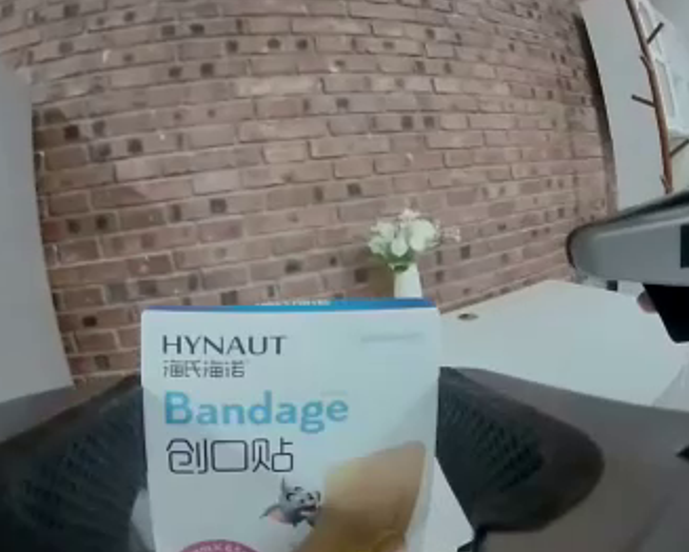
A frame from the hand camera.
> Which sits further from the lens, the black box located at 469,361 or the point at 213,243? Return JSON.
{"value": null}
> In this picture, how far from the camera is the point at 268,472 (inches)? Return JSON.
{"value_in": 3.1}
